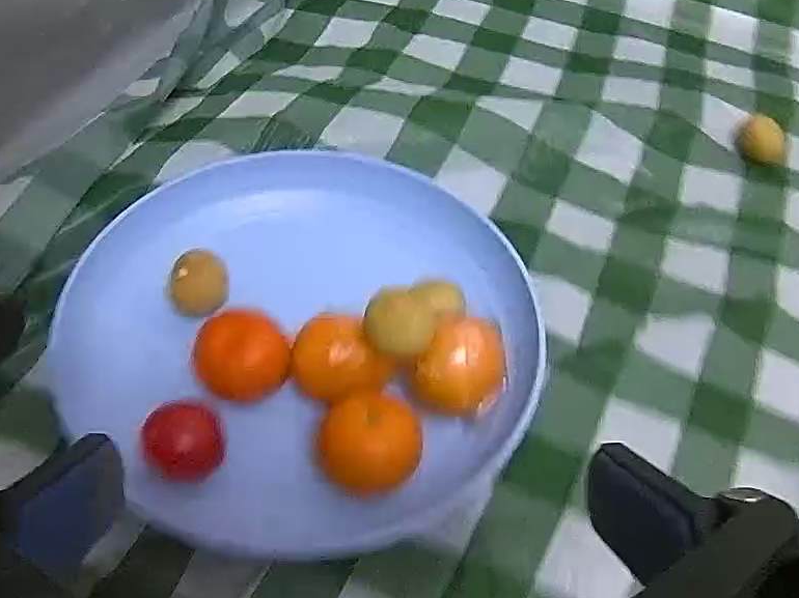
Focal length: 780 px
Query: Would the red fruit seen at x=181, y=433 have to move rightward in the image to sit directly above or below the yellow fruit seen at x=400, y=321?
Result: Yes
Query: Which is nearer the right edge of the frame, the yellow fruit seen at x=400, y=321 or the red fruit seen at x=181, y=433?
Result: The yellow fruit
